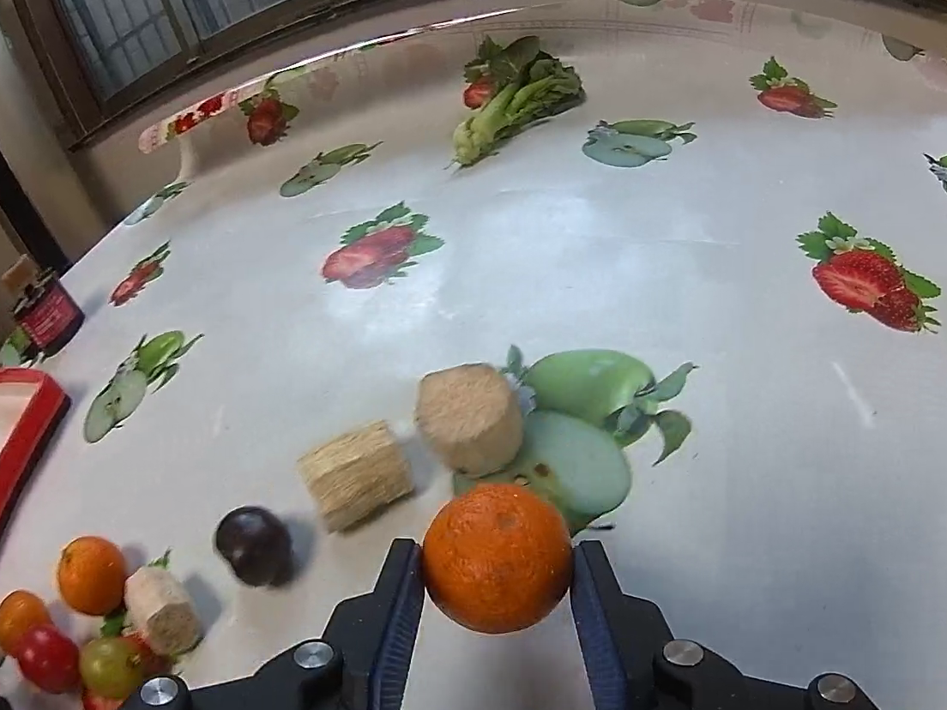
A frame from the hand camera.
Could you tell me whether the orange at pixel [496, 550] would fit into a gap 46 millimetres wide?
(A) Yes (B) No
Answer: A
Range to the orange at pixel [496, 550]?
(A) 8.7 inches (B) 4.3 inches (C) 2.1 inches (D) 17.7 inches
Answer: B
